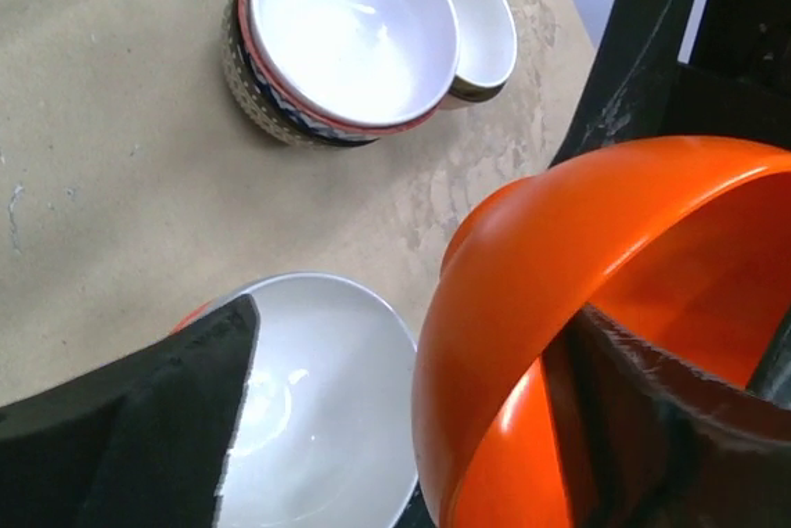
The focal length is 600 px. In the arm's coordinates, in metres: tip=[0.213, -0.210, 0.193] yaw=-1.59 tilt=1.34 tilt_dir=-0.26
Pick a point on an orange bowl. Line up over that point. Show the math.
Orange bowl: at (655, 216)
Going straight down, the gripper lands at: (126, 373)
Gap right in the picture ≈ -0.012 m (measured parallel to the ground, though from here the point appears right of the landing spot)
Gap up in the picture ≈ 0.000 m
Picture right, in the arm's axes = (cos(yaw), sin(yaw)) = (cos(-1.59), sin(-1.59)) = (-0.019, -1.000)
Picture up, in the arm's axes = (-sin(yaw), cos(yaw)) = (1.000, -0.019)
Move = gap right * picture right + gap up * picture up = -0.012 * (-0.019, -1.000) + 0.000 * (1.000, -0.019) = (0.000, 0.012) m
New position = tip + move = (0.213, -0.210) + (0.000, 0.012) = (0.213, -0.198) m
Distance to move = sqrt(0.000^2 + 0.012^2) = 0.012 m
Lined up to begin with (within 0.02 m)? 0.012 < 0.02, so yes
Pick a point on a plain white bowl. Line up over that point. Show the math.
Plain white bowl: at (353, 22)
Going straight down, the gripper lands at: (126, 373)
Gap right in the picture ≈ 0.060 m
Gap up in the picture ≈ 0.191 m
Picture right, in the arm's axes = (cos(yaw), sin(yaw)) = (cos(-1.59), sin(-1.59)) = (-0.019, -1.000)
Picture up, in the arm's axes = (-sin(yaw), cos(yaw)) = (1.000, -0.019)
Move = gap right * picture right + gap up * picture up = 0.060 * (-0.019, -1.000) + 0.191 * (1.000, -0.019) = (0.190, -0.064) m
New position = tip + move = (0.213, -0.210) + (0.190, -0.064) = (0.403, -0.274) m
Distance to move = sqrt(0.190^2 + (-0.064)^2) = 0.200 m
Lined up to begin with (within 0.02 m)? 0.200 >= 0.02, so no
